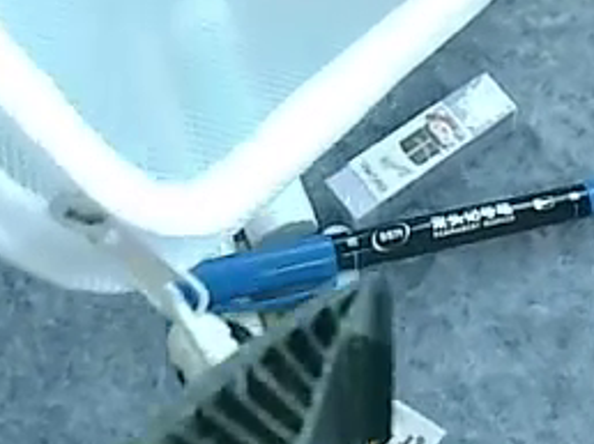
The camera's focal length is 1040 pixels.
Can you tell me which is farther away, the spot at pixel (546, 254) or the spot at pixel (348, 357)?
The spot at pixel (546, 254) is deeper.

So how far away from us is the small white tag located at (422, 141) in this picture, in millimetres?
Close to 300 mm.

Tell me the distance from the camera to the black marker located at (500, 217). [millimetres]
It's roughly 291 mm from the lens.

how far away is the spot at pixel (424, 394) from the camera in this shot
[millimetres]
Estimated at 290 mm.

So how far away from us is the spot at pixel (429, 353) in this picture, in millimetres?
The spot at pixel (429, 353) sits about 294 mm away.

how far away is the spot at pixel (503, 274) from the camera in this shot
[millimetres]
About 299 mm.

